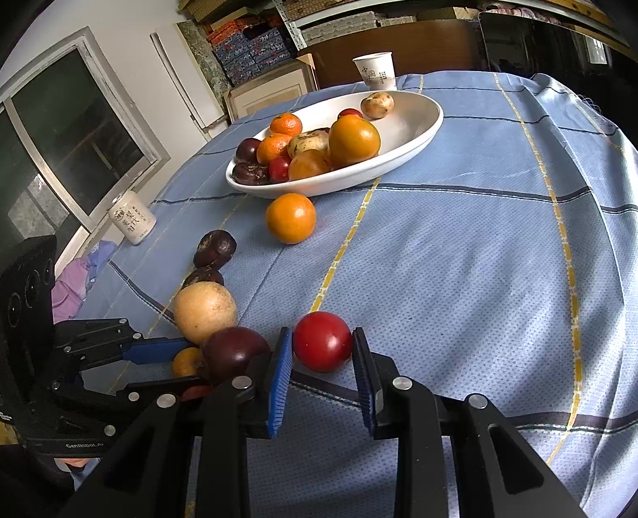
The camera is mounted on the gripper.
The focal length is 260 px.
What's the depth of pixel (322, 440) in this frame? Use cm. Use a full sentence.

Looking through the camera, pixel (322, 440) is about 10.1 centimetres away.

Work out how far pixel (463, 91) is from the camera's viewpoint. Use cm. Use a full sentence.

From where the picture was taken, pixel (463, 91) is about 31.3 centimetres away.

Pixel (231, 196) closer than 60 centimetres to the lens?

yep

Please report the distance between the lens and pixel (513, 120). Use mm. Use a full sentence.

The range from the camera to pixel (513, 120) is 216 millimetres.

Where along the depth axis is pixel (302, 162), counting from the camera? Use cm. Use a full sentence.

Pixel (302, 162) appears at a camera distance of 19.7 centimetres.

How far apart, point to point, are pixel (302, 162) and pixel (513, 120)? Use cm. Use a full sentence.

The distance separating pixel (302, 162) and pixel (513, 120) is roughly 27.8 centimetres.

